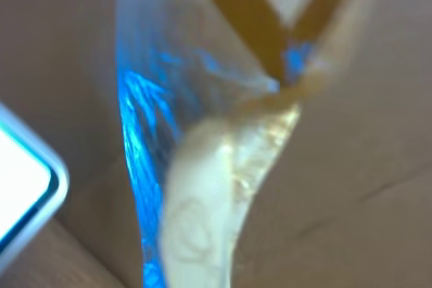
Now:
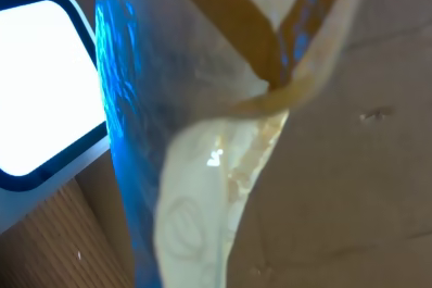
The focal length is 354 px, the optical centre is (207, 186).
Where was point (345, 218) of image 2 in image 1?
[303, 198]
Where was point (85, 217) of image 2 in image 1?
[82, 260]
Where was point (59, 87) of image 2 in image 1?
out of view
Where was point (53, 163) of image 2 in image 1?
[3, 238]
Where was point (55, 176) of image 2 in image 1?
[8, 247]
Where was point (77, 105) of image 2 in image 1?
[15, 185]
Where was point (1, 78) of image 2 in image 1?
out of view
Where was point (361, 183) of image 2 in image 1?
[303, 162]
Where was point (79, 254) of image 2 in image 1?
out of view
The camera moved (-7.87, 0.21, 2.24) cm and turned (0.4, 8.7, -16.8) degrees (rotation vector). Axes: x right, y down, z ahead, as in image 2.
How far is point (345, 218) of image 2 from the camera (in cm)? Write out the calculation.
Match in image 1: (303, 198)
Lens distortion: small
Corrected for the turn = (303, 198) rotated by (-0.4, -8.7, 16.8) degrees = (240, 219)
Disparity in x = 240 - 345 = -105 px
Pixels from centre = 240 - 207 = 33 px
Depth = (focal length * move right - pixels from centre * move ahead) / disparity = (354 * (-7.87) - 33 * 2.24) / (-105) = (-2785.98 - 73.92) / (-105) = -2859.9 / (-105) = 27.2 cm
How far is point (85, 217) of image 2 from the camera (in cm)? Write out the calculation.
Match in image 1: (82, 260)
Lens distortion: small
Corrected for the turn = (82, 260) rotated by (-0.4, -8.7, 16.8) degrees = (0, 218)
Disparity in x = 0 - 85 = -85 px
Pixels from centre = 0 - 207 = -207 px
Depth = (focal length * move right - pixels from centre * move ahead) / disparity = (354 * (-7.87) - (-207) * 2.24) / (-85) = (-2785.98 - (-463.68)) / (-85) = -2322.3 / (-85) = 27.3 cm
